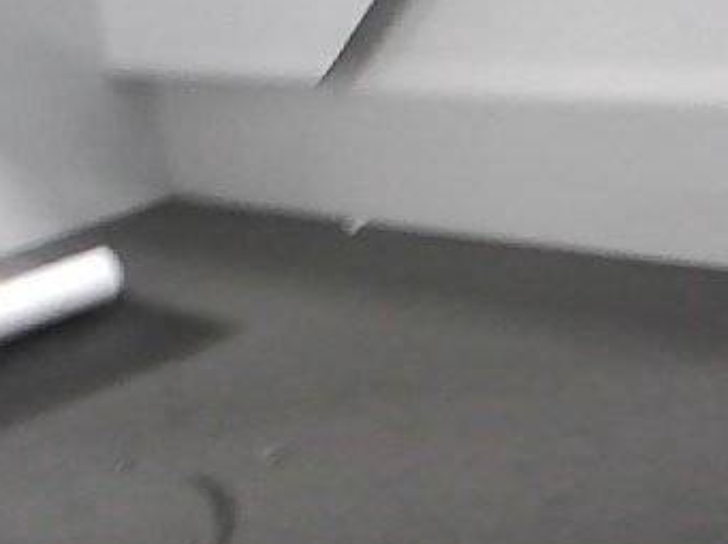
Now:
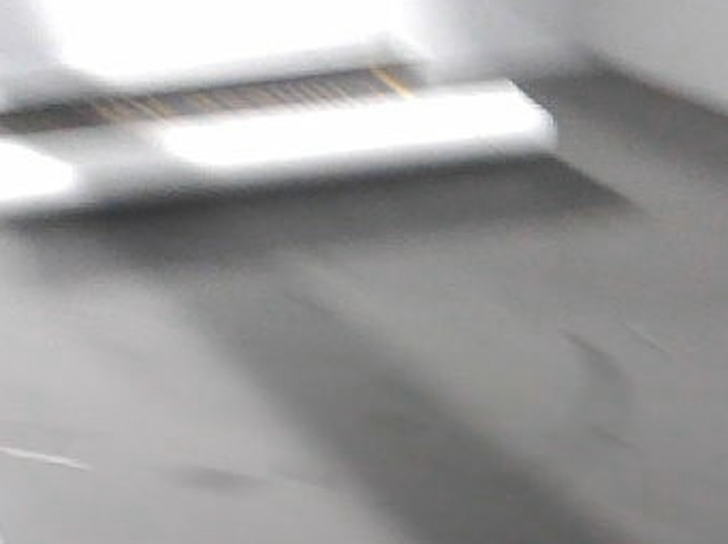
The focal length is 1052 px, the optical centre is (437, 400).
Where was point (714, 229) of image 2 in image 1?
[306, 329]
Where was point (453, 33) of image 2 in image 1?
[19, 198]
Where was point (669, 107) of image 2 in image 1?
[249, 224]
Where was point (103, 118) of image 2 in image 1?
out of view
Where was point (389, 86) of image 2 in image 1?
out of view
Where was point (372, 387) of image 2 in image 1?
out of view
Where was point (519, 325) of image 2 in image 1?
[122, 479]
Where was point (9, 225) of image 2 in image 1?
out of view
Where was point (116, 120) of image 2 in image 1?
out of view
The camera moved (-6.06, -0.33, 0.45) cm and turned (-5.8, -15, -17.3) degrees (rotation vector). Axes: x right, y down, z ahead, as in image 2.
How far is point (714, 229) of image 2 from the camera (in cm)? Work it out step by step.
In image 1: (306, 329)
Lens distortion: small
Without the rotation = (306, 329) rotated by (5.8, 15, 17.3) degrees = (623, 227)
Parallax in x = 623 - 714 = -91 px
Pixels from centre = 623 - 437 = 186 px
Depth = (focal length · move right - pixels from centre · move ahead) / parallax = (1052 · (-6.06) - 186 · 0.45) / (-91) = (-6375.12 - 83.7) / (-91) = -6458.82 / (-91) = 71.0 cm
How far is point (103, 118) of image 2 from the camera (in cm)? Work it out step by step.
In image 1: out of view, so can't triangulate
Estimated depth ≈ 79.1 cm
